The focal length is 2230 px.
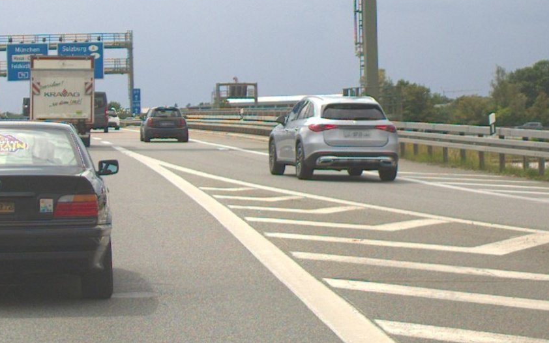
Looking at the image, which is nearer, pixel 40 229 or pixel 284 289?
pixel 40 229

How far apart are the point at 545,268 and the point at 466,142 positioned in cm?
3434

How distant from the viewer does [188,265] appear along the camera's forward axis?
2059 cm

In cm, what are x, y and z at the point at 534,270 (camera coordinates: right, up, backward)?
(231, -87, -2007)

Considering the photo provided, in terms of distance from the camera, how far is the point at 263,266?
807 inches

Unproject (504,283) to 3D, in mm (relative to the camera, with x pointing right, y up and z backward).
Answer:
(1887, -917, -18526)

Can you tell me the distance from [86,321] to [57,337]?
3.35 ft

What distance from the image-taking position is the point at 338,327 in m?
15.0

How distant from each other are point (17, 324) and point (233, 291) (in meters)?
3.01

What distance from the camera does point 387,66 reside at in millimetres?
77422

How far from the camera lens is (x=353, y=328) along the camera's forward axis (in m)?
14.9

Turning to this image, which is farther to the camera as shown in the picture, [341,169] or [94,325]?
[341,169]

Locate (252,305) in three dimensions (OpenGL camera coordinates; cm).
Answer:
(-16, -98, -1658)

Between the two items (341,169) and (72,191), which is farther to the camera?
(341,169)

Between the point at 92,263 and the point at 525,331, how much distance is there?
114 inches

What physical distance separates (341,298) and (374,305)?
635mm

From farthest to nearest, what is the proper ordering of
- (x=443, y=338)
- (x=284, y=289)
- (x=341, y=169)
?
(x=341, y=169) → (x=284, y=289) → (x=443, y=338)

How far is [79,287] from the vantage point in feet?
51.6

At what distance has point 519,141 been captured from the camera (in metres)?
49.0

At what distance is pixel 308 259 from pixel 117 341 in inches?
277

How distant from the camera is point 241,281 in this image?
18.9 metres

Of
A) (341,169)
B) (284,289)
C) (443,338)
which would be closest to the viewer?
(443,338)

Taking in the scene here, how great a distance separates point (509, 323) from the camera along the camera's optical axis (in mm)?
15250
